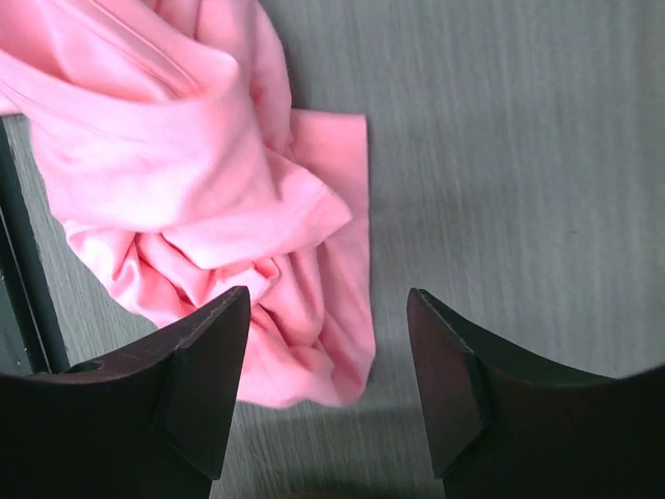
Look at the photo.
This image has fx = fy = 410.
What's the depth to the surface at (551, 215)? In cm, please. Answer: About 24.3 cm.
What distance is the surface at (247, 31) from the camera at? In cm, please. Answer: 19.8 cm or so.
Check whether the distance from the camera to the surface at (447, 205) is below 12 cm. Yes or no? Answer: no
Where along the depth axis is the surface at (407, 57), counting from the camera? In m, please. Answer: The depth is 0.234 m.
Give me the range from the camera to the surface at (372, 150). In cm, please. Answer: Roughly 24.5 cm from the viewpoint.
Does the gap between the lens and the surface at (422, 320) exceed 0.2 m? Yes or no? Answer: no
